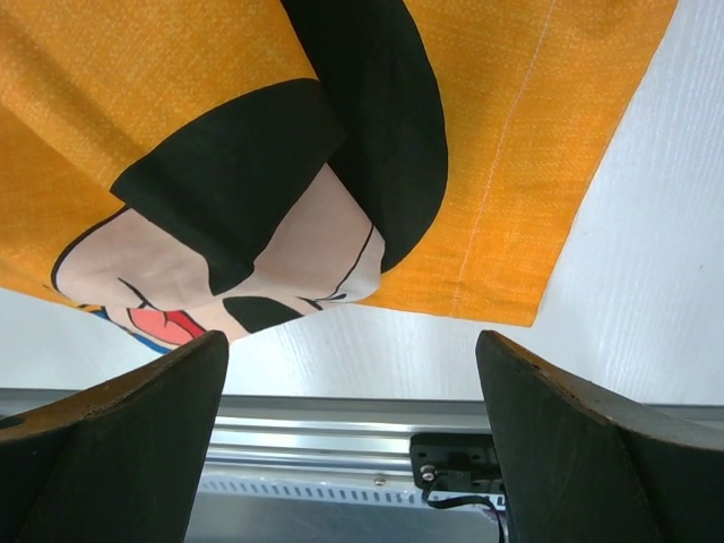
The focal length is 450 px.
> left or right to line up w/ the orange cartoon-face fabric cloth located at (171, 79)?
Left
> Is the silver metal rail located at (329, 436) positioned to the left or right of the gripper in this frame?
Left
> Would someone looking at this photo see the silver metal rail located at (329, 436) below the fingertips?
Yes
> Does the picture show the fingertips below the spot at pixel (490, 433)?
No
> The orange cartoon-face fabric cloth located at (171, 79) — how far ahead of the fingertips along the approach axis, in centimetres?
5.1 cm
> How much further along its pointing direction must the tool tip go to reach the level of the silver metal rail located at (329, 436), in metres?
0.050 m
